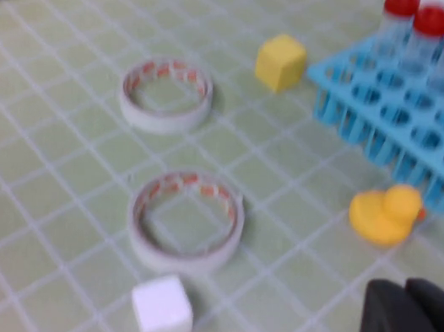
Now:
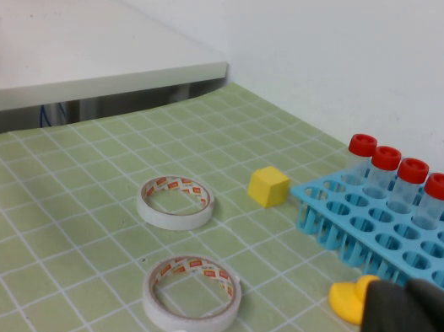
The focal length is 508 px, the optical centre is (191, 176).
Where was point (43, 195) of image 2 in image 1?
[7, 96]
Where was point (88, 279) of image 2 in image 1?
[64, 207]
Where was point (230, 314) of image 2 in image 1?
[230, 245]
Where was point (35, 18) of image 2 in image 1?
out of view
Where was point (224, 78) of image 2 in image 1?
out of view
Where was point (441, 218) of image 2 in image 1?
out of view
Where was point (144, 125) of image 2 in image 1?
out of view
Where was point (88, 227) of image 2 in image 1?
[62, 136]
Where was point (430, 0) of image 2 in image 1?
out of view
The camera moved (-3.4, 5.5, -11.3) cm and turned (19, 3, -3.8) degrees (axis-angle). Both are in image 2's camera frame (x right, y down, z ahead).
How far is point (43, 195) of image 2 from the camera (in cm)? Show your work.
In image 1: (7, 96)
Lens distortion: small
Without the rotation = (7, 96) rotated by (-19, -3, 3.8) degrees = (-24, 253)
Parallax in x = -24 - 43 = -67 px
Pixels from centre = -24 - 191 = -215 px
Depth = (focal length * move right - pixels from centre * move ahead) / parallax = (508 * (-3.4) - (-215) * (-11.3)) / (-67) = (-1727.2 - 2429.5) / (-67) = -4156.7 / (-67) = 62.0 cm
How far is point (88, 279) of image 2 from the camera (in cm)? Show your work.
In image 1: (64, 207)
Lens distortion: small
Without the rotation = (64, 207) rotated by (-19, -3, 3.8) degrees = (16, 378)
Parallax in y = 378 - 279 = 99 px
Pixels from centre = 378 - 176 = 202 px
Depth = (focal length * move down - pixels from centre * move ahead) / parallax = (508 * 5.5 - 202 * (-11.3)) / 99 = (2794 - (-2282.6)) / 99 = 5076.6 / 99 = 51.3 cm
